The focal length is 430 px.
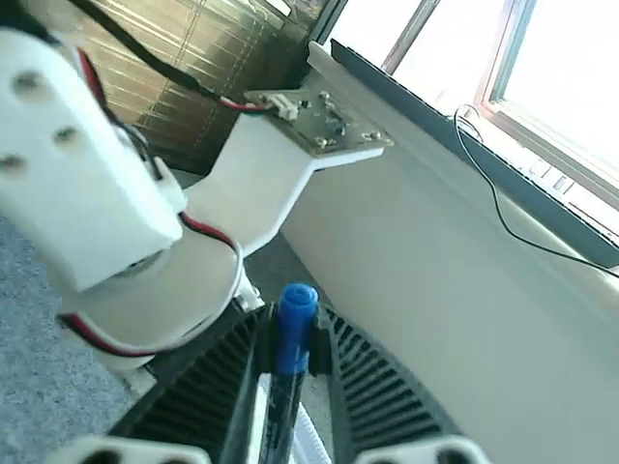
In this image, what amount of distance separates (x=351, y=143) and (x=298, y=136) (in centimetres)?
1.9

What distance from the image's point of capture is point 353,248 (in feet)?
1.967

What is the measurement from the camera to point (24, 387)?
12.22 inches

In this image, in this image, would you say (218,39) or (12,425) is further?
(218,39)

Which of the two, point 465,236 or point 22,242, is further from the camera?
point 465,236

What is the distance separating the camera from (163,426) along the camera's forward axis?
0.262 feet

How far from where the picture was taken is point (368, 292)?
1.895 ft

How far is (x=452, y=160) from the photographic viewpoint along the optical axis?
0.470 meters

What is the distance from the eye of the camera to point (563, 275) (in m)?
0.397

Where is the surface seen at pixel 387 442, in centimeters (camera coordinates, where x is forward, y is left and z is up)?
(7.9, -1.2, -3.8)

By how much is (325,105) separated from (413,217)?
15.84 inches

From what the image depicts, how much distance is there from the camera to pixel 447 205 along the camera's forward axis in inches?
19.86

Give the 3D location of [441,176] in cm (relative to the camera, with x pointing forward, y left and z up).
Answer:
(48.4, -13.4, 6.3)

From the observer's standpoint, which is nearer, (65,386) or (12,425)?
(12,425)

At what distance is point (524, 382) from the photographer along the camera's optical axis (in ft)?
1.427

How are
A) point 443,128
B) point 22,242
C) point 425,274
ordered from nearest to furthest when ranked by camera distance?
point 22,242
point 443,128
point 425,274

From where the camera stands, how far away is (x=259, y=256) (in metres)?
0.614

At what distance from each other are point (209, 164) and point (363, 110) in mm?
305

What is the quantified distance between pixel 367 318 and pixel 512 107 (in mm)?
616

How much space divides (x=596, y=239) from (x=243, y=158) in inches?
14.60

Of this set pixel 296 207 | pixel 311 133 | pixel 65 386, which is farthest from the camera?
pixel 296 207

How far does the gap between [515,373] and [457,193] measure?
0.198 m

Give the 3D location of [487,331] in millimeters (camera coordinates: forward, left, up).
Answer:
(464, -178, -104)
